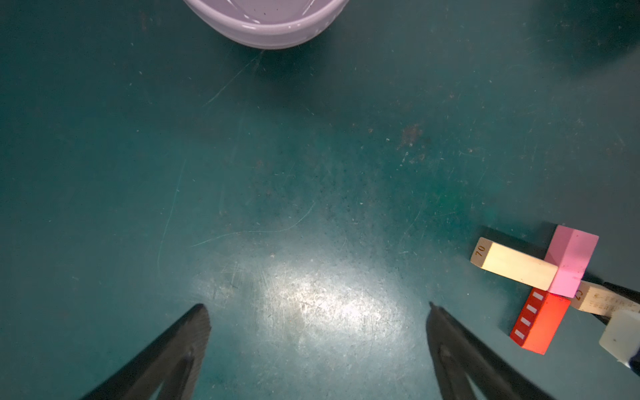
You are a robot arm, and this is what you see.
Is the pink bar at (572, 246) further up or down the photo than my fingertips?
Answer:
Up.
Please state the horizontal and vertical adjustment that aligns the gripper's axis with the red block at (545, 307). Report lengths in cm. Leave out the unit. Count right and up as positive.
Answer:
[+21.1, -9.2]
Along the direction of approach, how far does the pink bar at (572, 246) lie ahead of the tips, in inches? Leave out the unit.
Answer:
3.8
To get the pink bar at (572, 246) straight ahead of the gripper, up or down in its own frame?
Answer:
down
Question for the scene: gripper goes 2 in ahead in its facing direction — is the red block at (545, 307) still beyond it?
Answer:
Yes.
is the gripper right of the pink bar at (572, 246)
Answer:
No.
